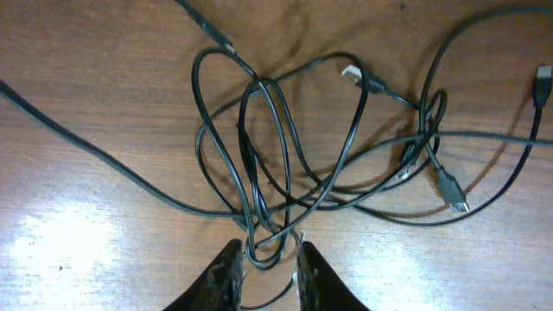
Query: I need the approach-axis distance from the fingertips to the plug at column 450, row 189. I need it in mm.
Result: 122
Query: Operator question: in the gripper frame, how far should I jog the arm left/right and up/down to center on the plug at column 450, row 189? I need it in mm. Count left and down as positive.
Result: -142, 53
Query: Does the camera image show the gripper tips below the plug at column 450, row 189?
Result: yes
